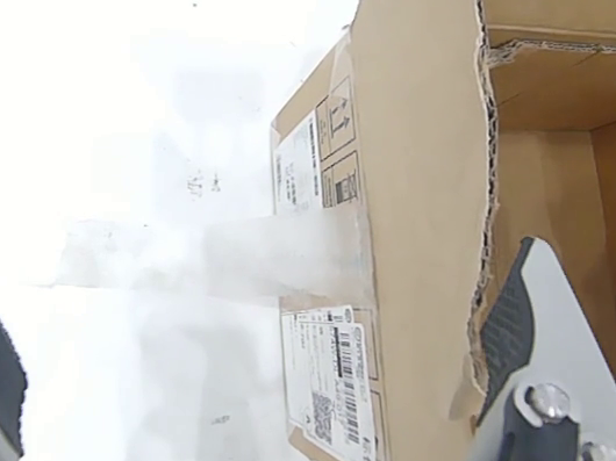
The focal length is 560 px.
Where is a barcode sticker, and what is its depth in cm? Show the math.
Position in the image: (339, 379)
Edge pixels: (322, 307), (336, 460)
Size in pixels = √((336 - 322)² + (460 - 307)²) = 154 px
True size ≈ 8.3 cm
Distance from the camera = focal length × true size / size in pixels = 560 × 8.3 / 154 = 30.2 cm
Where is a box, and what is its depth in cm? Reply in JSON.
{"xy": [409, 204], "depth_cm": 20.0}
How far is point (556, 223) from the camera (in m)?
0.464
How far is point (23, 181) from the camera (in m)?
0.376
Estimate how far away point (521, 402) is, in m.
0.082
